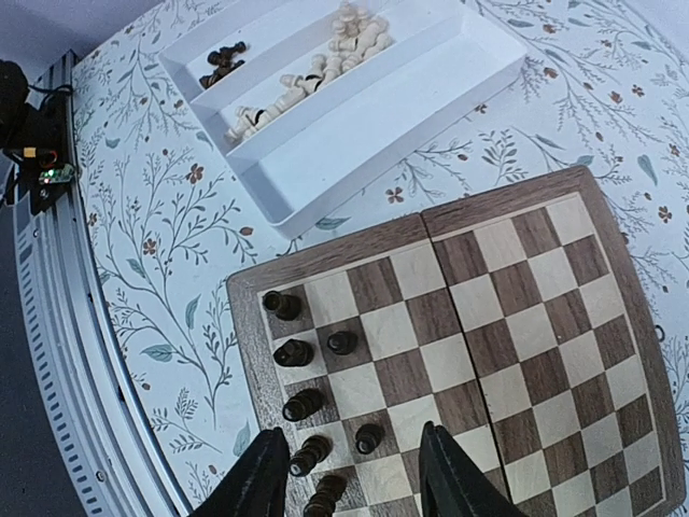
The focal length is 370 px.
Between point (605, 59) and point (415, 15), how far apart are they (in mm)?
214

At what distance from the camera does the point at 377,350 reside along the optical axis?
222 mm

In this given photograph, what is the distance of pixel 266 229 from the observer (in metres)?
0.28

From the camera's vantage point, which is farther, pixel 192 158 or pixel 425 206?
pixel 192 158

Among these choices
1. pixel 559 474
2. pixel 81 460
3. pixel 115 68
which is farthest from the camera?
pixel 115 68

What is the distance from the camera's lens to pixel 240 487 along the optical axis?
0.06m

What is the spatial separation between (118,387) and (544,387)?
33.1cm

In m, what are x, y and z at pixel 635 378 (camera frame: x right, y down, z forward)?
(0.201, 0.085, 0.190)

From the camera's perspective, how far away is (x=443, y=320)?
0.725 feet

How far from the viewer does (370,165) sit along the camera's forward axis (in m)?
0.26

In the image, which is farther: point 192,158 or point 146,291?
point 192,158

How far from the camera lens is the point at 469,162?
0.28 meters

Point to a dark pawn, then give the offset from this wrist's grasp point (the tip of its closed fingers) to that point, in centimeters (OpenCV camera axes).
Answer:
(368, 438), offset (1.1, 4.9, 9.3)

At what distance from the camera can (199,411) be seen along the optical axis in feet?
0.82

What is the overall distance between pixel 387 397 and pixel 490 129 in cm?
22.5

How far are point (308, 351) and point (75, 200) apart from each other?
0.32 meters

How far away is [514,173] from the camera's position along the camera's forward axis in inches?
10.51

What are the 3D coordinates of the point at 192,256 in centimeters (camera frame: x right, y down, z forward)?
(-12.7, 0.1, 28.5)
